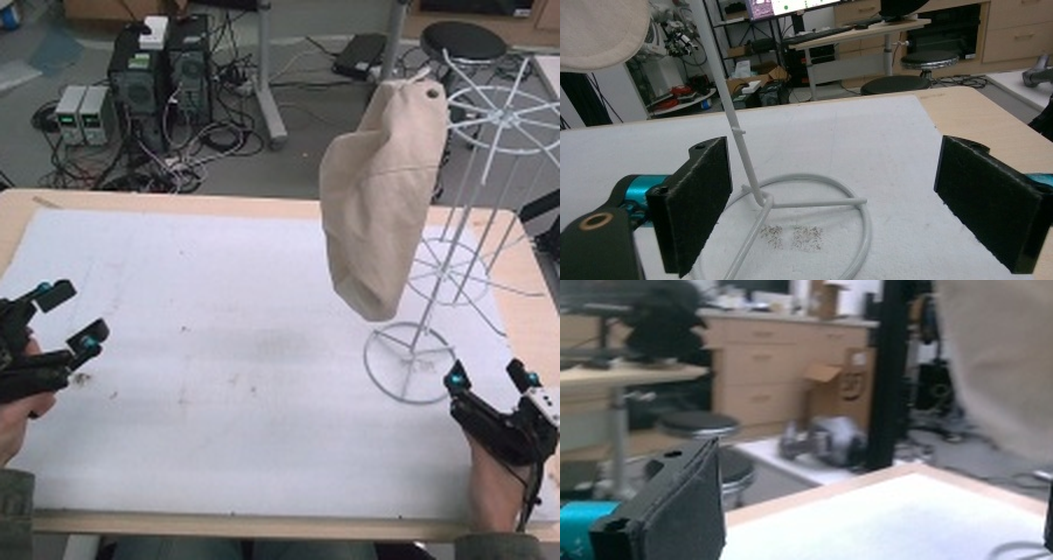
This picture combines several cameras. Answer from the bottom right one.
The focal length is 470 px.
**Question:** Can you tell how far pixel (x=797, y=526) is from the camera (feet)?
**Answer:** 1.8 ft

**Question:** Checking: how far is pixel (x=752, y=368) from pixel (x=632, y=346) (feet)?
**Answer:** 5.0 ft

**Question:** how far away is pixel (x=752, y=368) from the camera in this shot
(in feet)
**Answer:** 10.6 ft

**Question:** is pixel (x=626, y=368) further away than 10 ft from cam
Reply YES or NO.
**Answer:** NO

